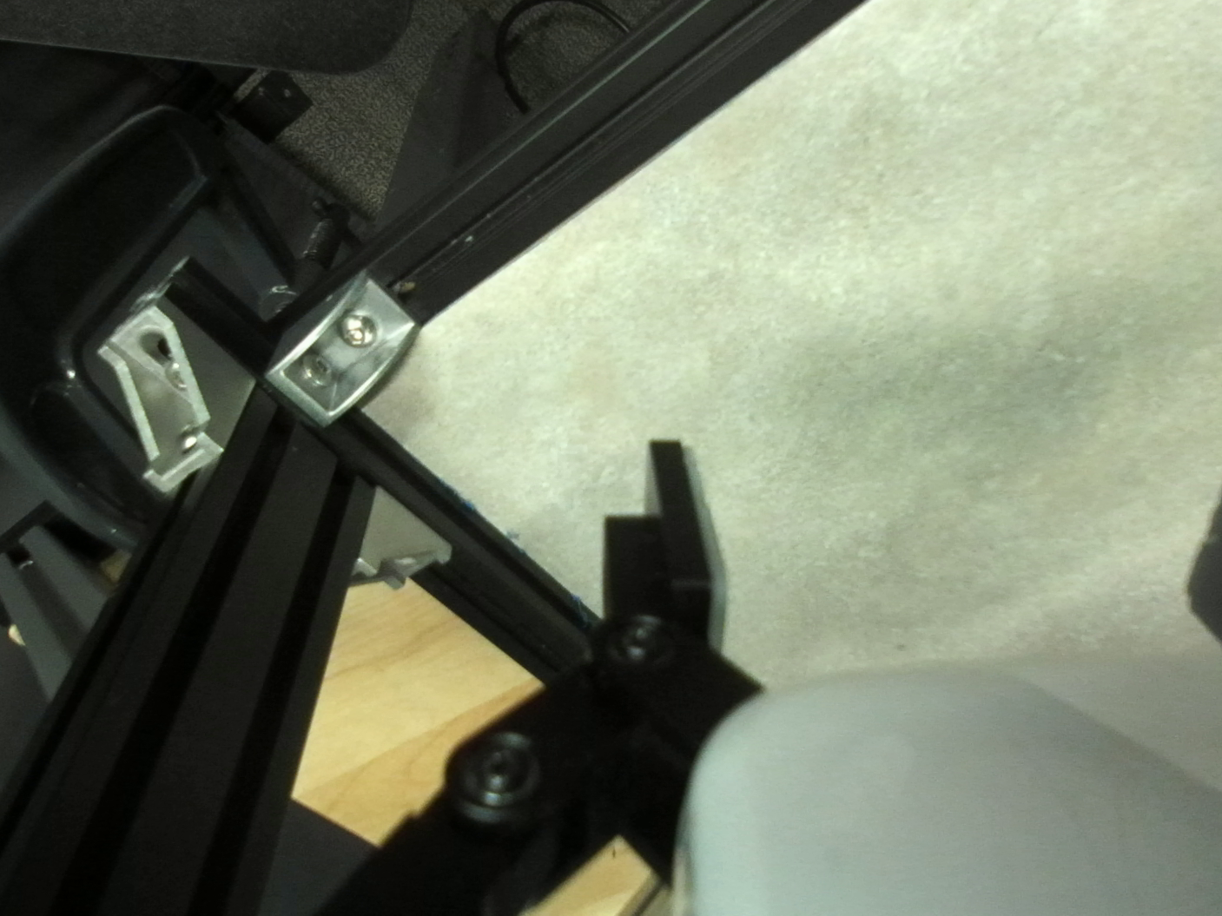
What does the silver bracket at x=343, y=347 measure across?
0.9 inches.
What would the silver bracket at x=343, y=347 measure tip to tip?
1.3 inches.
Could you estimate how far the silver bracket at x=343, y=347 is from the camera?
8.9 inches.
